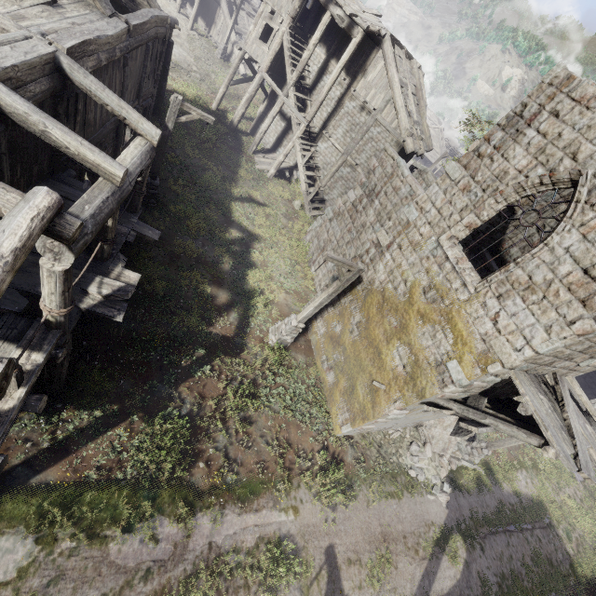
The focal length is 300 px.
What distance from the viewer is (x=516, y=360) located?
23.0 feet

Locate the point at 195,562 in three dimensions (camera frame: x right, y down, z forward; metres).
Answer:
(-2.47, 6.33, 7.14)

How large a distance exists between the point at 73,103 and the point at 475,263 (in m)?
14.9

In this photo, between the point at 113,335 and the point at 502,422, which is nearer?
the point at 502,422

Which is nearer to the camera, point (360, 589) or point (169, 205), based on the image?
point (360, 589)

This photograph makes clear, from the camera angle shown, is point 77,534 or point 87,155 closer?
point 87,155

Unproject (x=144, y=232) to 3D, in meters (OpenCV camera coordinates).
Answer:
(-4.68, -2.01, 9.10)

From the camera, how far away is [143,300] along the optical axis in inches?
420

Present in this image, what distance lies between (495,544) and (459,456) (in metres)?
3.17

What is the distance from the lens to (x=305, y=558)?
8406 millimetres

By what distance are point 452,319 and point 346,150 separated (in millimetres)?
15609

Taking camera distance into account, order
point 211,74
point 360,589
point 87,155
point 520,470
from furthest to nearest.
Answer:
point 211,74 → point 520,470 → point 360,589 → point 87,155

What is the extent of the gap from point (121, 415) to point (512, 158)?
1280 centimetres

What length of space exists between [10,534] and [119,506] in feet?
6.20

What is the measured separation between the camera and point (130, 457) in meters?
7.98

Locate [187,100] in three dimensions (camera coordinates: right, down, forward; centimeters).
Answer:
(-781, -1401, 2109)

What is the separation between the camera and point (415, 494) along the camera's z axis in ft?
37.5

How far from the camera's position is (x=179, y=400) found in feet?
31.1

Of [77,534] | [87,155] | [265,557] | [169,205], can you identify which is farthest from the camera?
[169,205]

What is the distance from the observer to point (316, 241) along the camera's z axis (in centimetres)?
1698

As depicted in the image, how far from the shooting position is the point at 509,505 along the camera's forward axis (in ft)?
44.6

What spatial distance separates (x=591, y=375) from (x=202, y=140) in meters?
33.6

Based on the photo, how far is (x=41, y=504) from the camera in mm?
6449
